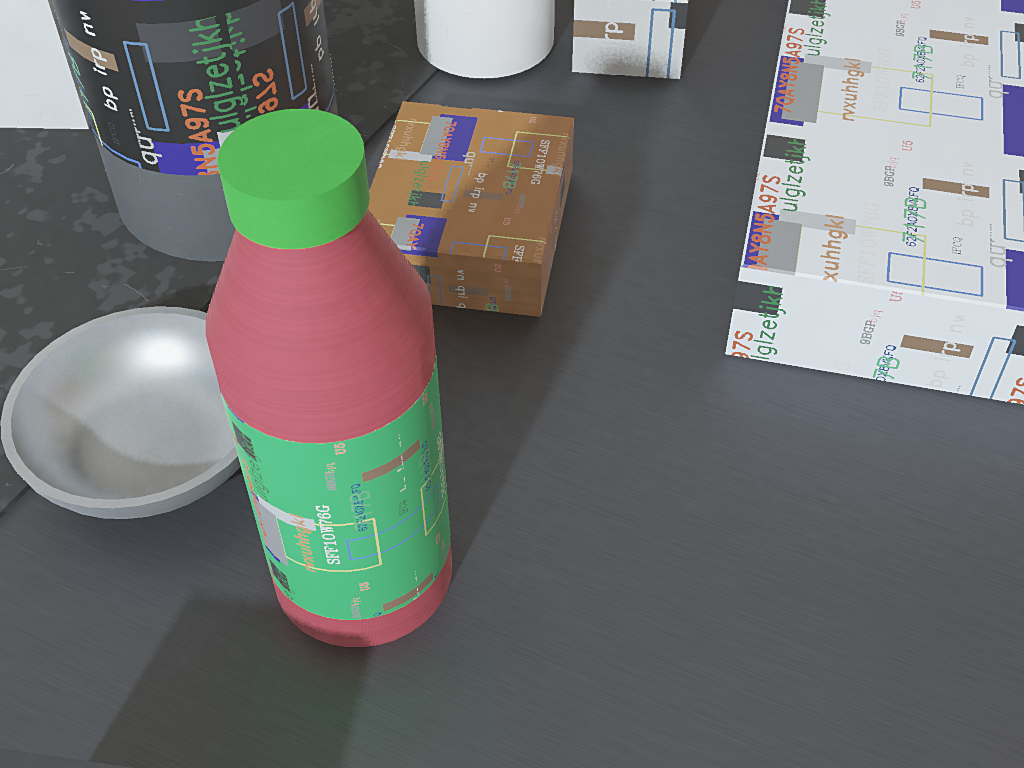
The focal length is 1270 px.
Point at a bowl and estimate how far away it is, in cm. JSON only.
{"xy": [122, 416], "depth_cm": 40.9}
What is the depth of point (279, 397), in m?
0.279
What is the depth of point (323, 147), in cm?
26.2
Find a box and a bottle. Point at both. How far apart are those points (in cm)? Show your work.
Box: pixel (476, 201), depth ~ 44.6 cm
Bottle: pixel (330, 384), depth ~ 27.8 cm
Offset in the image plane ~ 7.0 cm
Depth offset = 44.6 - 27.8 = 16.8 cm
Distance = sqrt(offset in the image plane**2 + depth offset**2) = sqrt(7.0**2 + 16.8**2) = 18.2 cm
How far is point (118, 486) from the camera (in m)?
0.390
